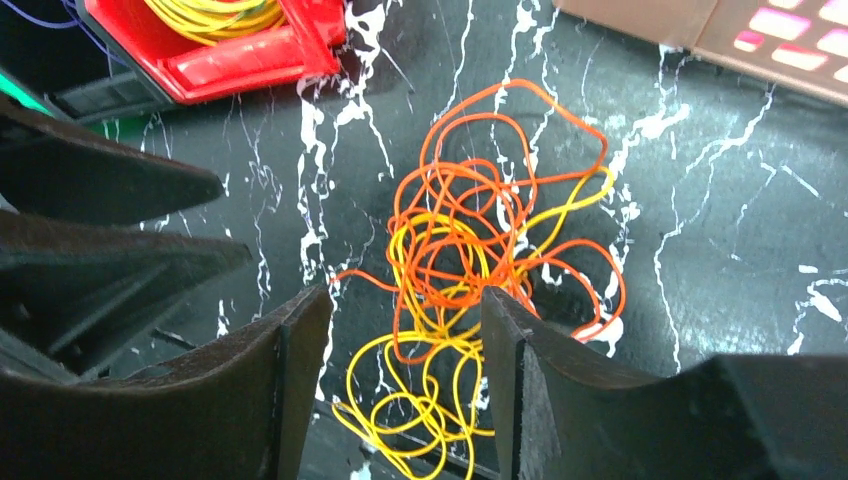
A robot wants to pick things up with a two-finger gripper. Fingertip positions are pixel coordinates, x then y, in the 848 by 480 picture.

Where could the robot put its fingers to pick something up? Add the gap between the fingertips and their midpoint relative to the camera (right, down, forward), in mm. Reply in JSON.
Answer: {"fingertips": [[382, 235], [442, 258]], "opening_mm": 39, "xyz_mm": [-7, 1, 243]}

